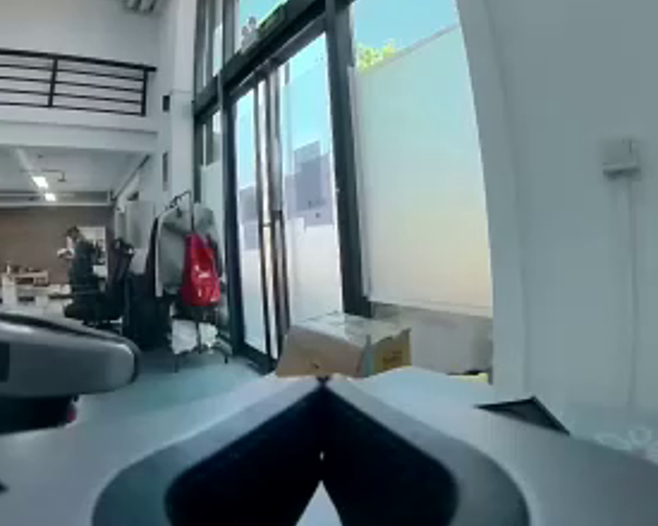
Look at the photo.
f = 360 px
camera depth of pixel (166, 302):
319.1 centimetres
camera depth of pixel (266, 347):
288.9 centimetres
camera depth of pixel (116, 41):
401.1 centimetres
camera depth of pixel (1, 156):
356.4 centimetres
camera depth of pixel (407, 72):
156.8 centimetres
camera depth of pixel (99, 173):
434.3 centimetres
